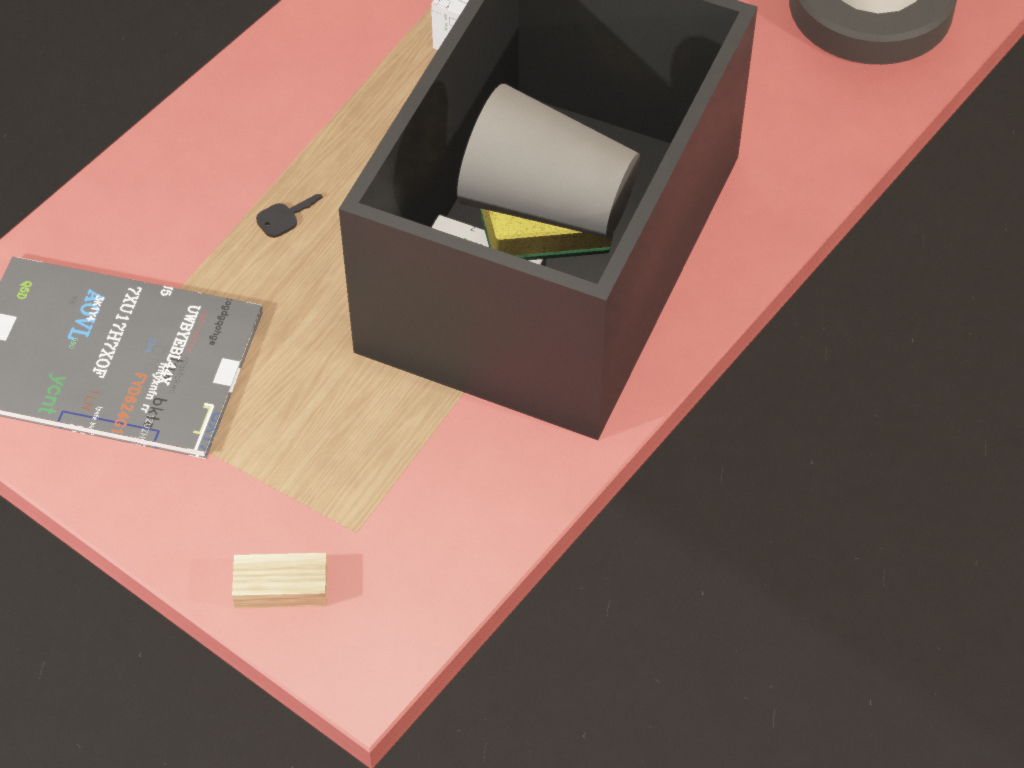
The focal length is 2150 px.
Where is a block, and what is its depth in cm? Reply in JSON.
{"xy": [280, 580], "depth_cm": 149.1}
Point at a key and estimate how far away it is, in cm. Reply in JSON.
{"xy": [282, 217], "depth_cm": 169.7}
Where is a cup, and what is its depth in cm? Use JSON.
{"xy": [545, 167], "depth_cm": 149.5}
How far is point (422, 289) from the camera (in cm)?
152.1
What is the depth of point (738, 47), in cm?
158.1
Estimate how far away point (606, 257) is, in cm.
167.4
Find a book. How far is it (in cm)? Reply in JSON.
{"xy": [119, 355], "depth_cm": 161.2}
